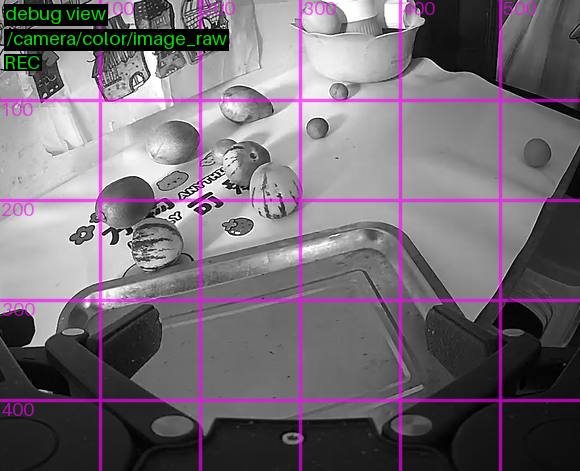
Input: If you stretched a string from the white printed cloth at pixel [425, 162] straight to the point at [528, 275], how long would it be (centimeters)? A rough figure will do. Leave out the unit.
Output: 40
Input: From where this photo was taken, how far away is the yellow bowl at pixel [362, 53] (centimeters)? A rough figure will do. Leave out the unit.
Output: 55
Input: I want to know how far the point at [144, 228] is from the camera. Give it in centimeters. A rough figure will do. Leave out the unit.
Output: 34
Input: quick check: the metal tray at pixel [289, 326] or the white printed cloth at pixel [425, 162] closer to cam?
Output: metal tray
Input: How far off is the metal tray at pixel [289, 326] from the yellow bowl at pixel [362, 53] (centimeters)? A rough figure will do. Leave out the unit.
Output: 42
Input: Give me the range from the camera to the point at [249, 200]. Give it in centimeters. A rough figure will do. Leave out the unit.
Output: 43
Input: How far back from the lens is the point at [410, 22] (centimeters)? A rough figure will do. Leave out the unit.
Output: 57
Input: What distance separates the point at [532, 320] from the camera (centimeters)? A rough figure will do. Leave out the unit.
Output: 71
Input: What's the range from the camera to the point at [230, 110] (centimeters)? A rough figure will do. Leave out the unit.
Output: 53
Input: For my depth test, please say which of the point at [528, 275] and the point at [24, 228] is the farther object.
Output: point at [528, 275]
